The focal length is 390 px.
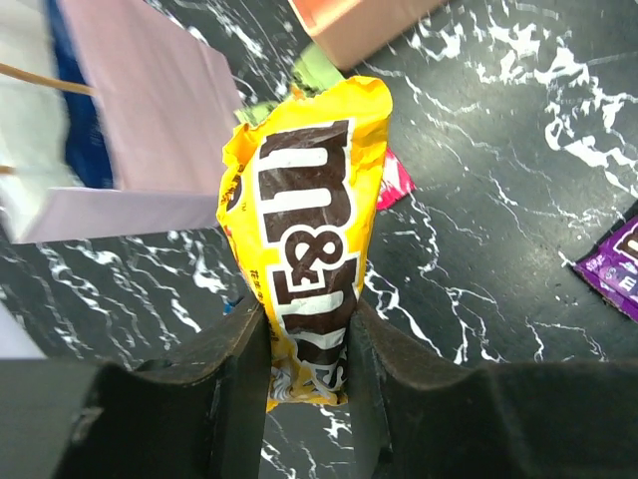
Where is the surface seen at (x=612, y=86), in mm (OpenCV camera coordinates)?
(222, -115, 285)

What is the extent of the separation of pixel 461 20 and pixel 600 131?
13.8cm

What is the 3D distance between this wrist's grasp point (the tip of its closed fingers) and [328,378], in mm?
34

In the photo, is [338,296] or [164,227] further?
[164,227]

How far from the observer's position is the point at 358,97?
0.362 ft

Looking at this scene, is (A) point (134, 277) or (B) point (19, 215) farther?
(A) point (134, 277)

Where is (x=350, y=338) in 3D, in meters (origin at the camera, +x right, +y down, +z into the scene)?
(0.011, 0.027, 0.108)

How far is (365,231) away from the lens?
112mm

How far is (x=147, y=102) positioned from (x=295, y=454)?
36.1cm

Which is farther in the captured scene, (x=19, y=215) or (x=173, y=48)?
(x=173, y=48)

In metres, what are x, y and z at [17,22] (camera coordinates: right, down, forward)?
(-0.179, -0.134, 0.236)

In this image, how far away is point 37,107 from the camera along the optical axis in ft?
0.807

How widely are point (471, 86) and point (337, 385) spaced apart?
0.923ft

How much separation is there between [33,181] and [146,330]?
0.860ft

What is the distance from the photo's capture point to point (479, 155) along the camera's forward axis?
0.319 m

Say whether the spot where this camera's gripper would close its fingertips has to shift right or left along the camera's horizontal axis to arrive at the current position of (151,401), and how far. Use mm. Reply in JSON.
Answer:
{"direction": "left", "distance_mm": 16}

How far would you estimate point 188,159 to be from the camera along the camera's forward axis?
25.3cm

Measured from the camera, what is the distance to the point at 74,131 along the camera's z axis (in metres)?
0.235

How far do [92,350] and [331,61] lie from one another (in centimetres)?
43.4

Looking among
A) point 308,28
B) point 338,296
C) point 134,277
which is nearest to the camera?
point 338,296

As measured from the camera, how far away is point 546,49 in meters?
0.296

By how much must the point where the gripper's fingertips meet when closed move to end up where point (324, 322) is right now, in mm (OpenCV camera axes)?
(6, 5, -35)

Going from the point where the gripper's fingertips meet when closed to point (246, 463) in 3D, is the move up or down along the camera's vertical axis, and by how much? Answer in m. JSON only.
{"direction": "down", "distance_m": 0.031}

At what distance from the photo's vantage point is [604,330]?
0.304m

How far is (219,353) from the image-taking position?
80mm

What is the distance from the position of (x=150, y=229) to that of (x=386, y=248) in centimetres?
19.9

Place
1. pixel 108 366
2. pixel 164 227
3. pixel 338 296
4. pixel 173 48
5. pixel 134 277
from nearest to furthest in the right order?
pixel 108 366 < pixel 338 296 < pixel 173 48 < pixel 164 227 < pixel 134 277
